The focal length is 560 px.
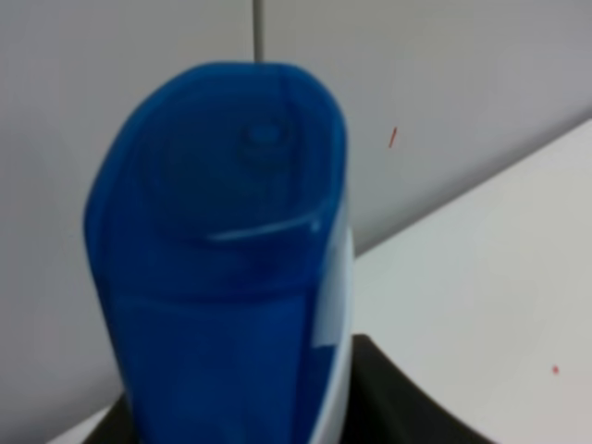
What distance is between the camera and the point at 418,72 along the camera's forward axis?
0.846 feet

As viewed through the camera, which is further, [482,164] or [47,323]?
[482,164]

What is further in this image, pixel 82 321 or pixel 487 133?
pixel 487 133

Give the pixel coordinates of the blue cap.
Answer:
(223, 250)

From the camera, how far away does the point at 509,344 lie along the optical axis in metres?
0.24

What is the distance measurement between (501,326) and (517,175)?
0.12 m

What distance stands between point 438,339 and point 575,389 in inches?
2.19

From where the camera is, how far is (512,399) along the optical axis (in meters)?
0.23

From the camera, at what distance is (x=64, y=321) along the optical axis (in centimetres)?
23.9

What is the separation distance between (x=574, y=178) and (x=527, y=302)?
0.11 metres

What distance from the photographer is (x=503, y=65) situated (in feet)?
0.96

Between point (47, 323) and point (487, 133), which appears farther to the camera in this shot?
point (487, 133)

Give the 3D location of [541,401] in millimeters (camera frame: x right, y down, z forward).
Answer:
(97, 73, 224)

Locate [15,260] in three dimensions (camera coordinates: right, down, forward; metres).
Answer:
(-0.102, 0.015, 0.208)

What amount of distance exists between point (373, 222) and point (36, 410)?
179mm

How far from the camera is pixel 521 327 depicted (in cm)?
25.1

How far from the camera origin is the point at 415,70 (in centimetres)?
25.6

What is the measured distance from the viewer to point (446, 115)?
0.29 metres
